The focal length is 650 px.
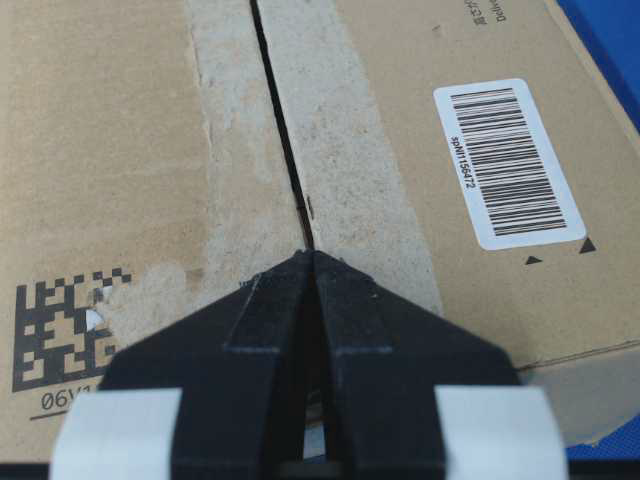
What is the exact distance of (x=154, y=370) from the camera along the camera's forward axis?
0.091 meters

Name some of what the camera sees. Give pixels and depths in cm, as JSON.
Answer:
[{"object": "white barcode label", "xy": [509, 163], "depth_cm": 18.3}]

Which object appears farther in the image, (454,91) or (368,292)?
(454,91)

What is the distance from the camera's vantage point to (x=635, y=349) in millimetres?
156

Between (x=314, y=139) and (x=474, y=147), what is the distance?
4.6 cm

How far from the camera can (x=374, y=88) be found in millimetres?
197

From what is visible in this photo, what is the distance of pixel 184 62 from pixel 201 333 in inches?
5.27

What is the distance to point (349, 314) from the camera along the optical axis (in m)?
0.104

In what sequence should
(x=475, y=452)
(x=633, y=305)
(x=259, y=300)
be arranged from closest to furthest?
(x=475, y=452) < (x=259, y=300) < (x=633, y=305)

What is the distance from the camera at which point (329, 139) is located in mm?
187

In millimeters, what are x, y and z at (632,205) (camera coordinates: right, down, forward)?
(86, -12, 177)

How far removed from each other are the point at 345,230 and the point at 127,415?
0.100m

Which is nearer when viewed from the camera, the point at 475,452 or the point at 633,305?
the point at 475,452

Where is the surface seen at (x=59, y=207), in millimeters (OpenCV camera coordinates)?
(-73, -12, 186)

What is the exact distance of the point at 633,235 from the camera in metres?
0.172

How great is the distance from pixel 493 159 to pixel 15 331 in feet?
0.450

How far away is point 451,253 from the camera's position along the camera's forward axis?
16.8 centimetres

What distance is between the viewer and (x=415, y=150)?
0.607 ft
